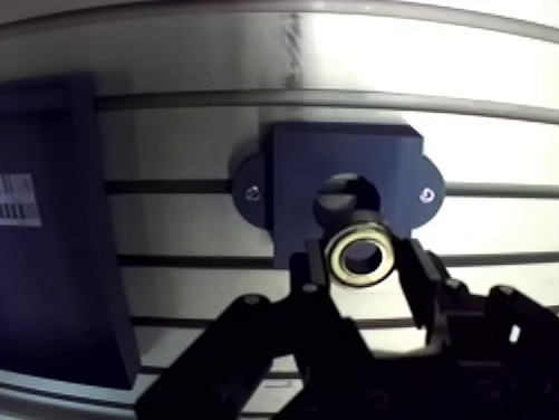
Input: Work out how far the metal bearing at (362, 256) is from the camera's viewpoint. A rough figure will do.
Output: 184 mm.
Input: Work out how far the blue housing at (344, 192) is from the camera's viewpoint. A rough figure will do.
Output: 233 mm.
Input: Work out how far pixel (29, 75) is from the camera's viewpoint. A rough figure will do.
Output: 209 mm.
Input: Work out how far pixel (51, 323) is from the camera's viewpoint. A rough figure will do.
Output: 275 mm.
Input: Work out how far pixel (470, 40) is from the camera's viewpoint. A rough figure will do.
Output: 202 mm.
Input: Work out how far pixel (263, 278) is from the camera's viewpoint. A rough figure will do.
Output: 265 mm.
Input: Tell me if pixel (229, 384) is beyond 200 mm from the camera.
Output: No.
